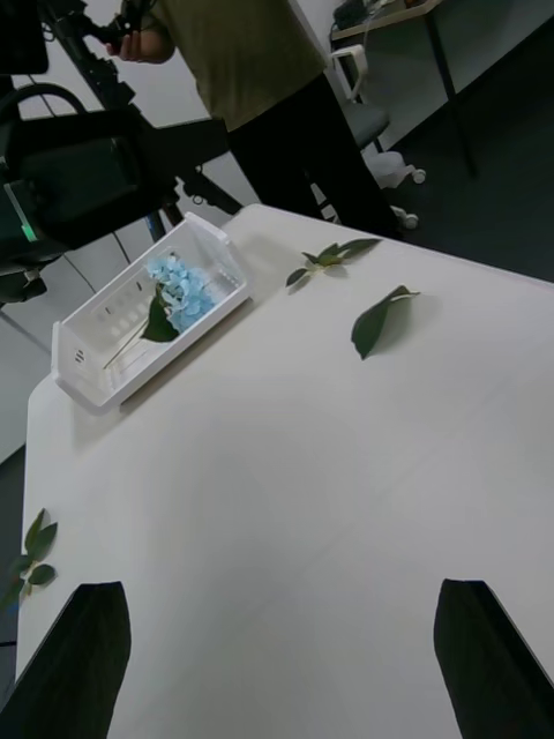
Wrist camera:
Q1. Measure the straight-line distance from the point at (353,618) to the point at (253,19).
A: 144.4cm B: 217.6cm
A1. A

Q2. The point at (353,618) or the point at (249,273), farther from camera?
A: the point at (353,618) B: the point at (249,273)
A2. B

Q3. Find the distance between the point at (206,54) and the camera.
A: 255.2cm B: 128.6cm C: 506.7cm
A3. B

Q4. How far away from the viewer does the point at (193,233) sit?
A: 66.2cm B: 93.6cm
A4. B

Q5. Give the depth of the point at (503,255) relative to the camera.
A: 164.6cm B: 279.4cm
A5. A

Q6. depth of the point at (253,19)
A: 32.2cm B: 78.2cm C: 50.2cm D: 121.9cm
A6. D

